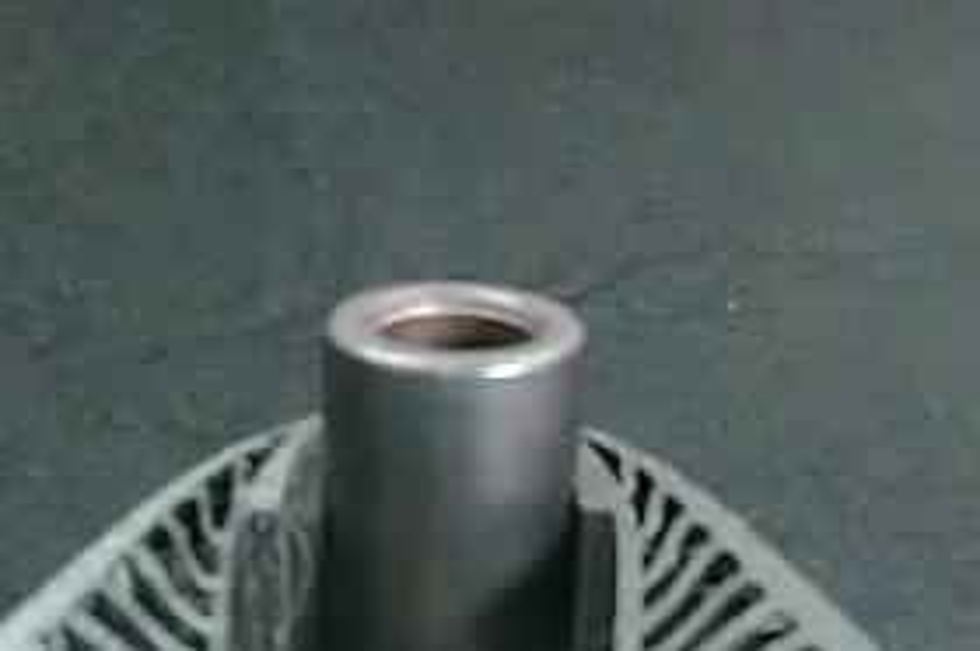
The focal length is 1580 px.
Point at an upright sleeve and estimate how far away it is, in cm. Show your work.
Position in the image: (453, 435)
Edges: (328, 543), (576, 555)
Size in the image = √((576 - 328)² + (555 - 543)²) = 248 px
Real size ≈ 1.9 cm
Distance from the camera = focal length × real size / size in the image = 1580 × 1.9 / 248 = 12.1 cm
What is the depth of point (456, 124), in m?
0.344
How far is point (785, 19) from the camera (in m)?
0.392
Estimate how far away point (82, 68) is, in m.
0.327
